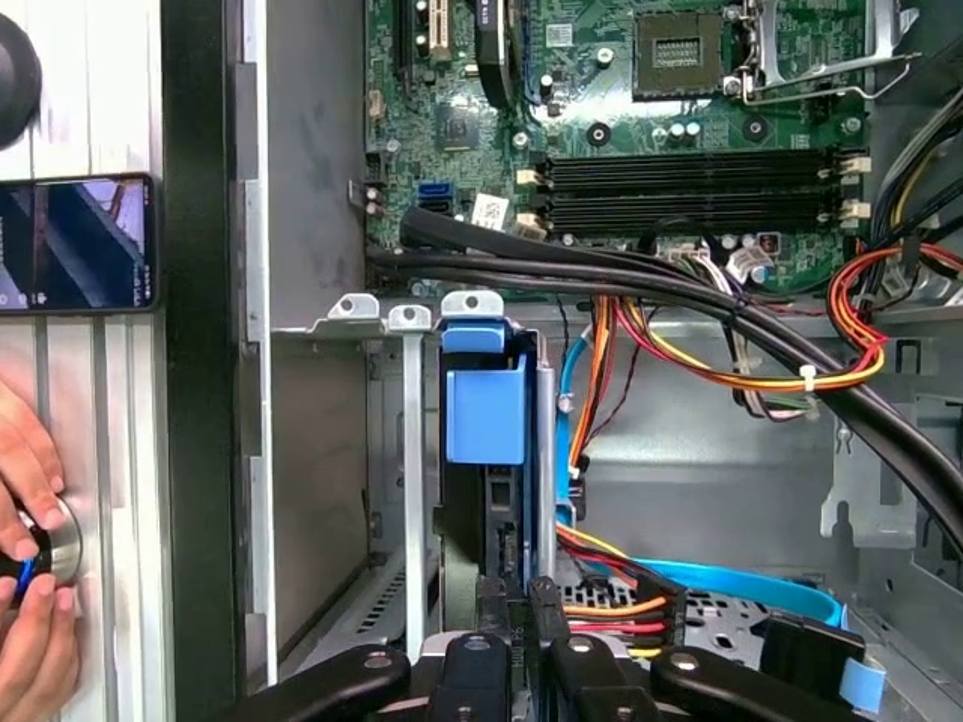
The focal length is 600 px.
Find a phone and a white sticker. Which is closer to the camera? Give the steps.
Phone: at (78, 236), depth ≈ 34.3 cm
White sticker: at (489, 211), depth ≈ 23.7 cm
Depths: 23.7 < 34.3
Closer: white sticker
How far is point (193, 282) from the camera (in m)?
0.160
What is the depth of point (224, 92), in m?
0.157
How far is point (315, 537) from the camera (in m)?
0.247
